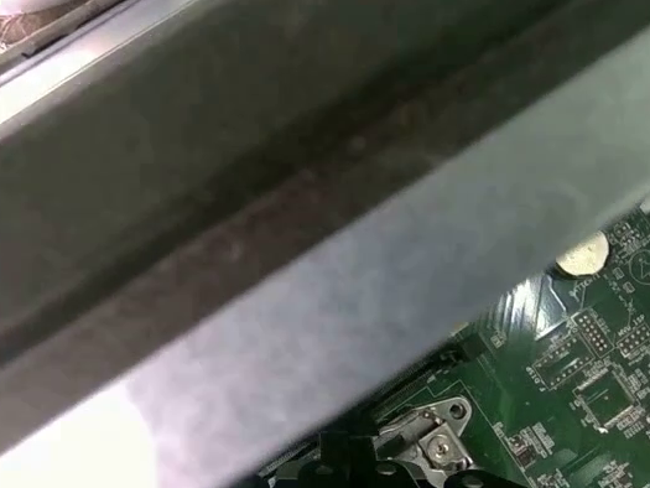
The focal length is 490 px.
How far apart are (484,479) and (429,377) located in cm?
6.1

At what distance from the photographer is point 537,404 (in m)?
0.170

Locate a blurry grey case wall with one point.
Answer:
(294, 232)

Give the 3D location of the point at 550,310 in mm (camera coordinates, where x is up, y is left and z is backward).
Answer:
(-23, -80, -173)

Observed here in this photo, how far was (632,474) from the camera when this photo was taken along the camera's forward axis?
168mm

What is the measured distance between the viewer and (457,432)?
16.7 cm

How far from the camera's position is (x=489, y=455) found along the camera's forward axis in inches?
6.59

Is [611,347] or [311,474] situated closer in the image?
[311,474]

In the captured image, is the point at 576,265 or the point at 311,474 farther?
the point at 576,265

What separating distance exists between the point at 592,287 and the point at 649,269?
0.022 meters

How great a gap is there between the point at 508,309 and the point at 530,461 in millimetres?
52

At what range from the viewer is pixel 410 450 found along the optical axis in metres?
0.161

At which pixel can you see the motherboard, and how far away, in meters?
(615, 380), 0.171 meters

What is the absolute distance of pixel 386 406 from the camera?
167 mm

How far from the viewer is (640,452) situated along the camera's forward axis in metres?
0.169

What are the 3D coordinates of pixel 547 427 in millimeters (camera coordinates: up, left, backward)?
(-64, -77, -169)

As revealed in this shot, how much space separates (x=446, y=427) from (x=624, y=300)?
7.9 cm

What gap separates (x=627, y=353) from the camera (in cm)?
17.2

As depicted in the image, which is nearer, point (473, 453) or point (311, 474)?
point (311, 474)
